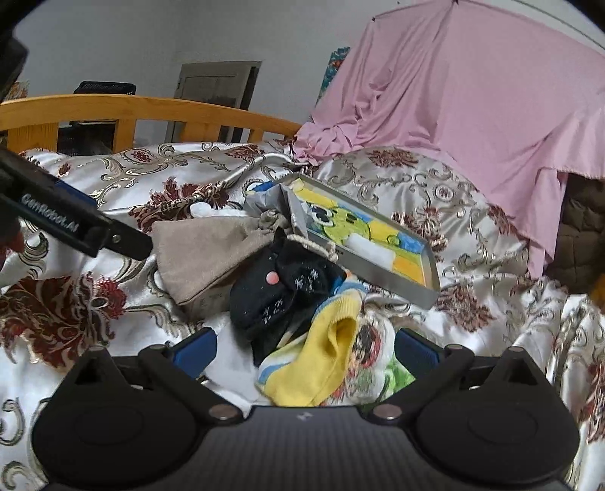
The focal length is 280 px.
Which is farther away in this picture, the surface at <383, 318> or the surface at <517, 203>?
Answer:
the surface at <517, 203>
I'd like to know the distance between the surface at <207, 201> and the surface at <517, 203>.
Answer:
970 millimeters
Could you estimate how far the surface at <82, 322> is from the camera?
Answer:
177 millimeters
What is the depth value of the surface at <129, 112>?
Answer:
439 millimeters
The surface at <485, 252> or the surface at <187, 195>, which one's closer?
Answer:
the surface at <187, 195>
